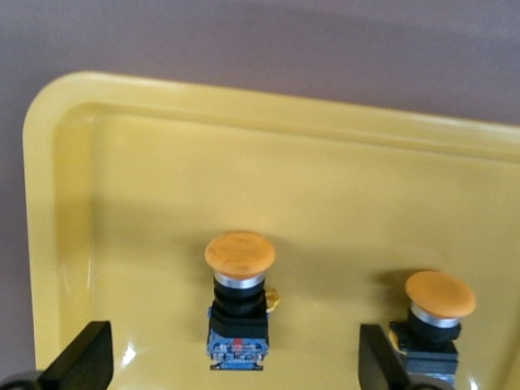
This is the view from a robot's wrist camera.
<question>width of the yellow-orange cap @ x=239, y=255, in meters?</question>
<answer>About 0.038 meters, judging by the image.</answer>
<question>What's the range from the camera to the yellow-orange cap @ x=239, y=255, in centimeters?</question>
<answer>23.2 centimeters or so.</answer>
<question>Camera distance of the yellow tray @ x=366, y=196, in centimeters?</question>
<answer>Looks like 24.8 centimeters.</answer>
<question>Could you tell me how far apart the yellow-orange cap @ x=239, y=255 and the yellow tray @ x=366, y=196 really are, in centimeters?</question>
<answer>About 8.1 centimeters.</answer>
